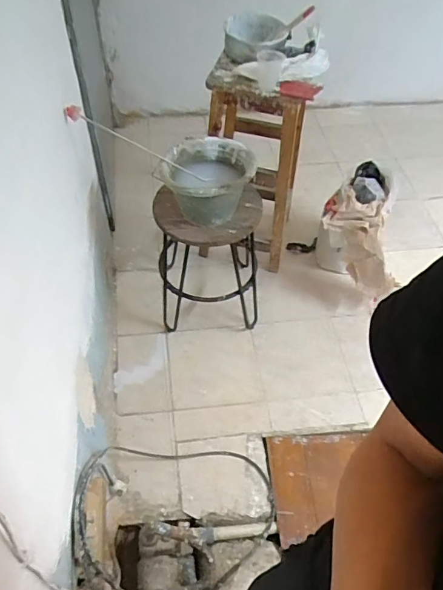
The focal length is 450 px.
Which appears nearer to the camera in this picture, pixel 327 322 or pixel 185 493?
pixel 185 493

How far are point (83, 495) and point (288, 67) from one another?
114.5 cm

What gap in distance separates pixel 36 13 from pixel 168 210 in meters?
0.567

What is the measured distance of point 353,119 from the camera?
2576mm

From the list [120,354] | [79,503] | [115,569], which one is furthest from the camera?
[120,354]

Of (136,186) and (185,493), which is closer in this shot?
(185,493)

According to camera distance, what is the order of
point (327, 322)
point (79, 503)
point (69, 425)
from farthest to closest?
1. point (327, 322)
2. point (69, 425)
3. point (79, 503)

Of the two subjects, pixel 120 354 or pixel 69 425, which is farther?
pixel 120 354

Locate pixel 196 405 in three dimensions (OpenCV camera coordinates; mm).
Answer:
(-80, 347, 1393)

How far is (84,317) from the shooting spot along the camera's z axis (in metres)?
1.135

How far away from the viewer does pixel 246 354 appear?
1.502 metres

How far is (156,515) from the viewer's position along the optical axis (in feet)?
3.901

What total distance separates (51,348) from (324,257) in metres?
1.149

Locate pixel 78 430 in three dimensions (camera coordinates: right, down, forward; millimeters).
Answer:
(-301, 285, 929)

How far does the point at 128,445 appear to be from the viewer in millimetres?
1283

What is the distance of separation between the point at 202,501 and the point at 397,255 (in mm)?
1216

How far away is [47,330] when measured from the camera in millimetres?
996

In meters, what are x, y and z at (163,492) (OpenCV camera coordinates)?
(-0.161, 0.545, 1.219)

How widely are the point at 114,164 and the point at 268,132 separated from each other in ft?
1.985

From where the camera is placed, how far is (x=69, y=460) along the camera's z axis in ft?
2.773

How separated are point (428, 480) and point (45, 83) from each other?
1.311m

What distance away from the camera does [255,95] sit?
1.201 m

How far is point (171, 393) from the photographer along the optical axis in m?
1.413
